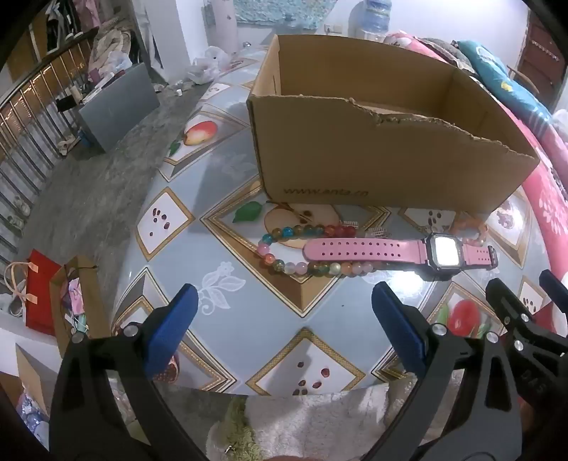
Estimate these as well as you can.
What's the depth of pixel [261, 297] in this frame?
Answer:
I'd say 0.170 meters.
Guess how far pixel [166, 228] is from the lens.
Answer:
Close to 0.203 meters.
How far off is pixel [325, 110] from whoever took this picture?
Answer:
The camera is 0.116 meters from pixel [325, 110].
What depth would a depth sensor at the camera report for pixel [389, 352]?
Answer:
0.143 meters from the camera.
How far back from the lens is pixel [296, 288]?
Answer:
0.173 meters from the camera.
What distance separates pixel [207, 237] from the camera?
Answer:
Around 0.197 meters.
What's the z-distance of pixel [210, 90] from the camera?
Answer:
Approximately 0.345 meters.
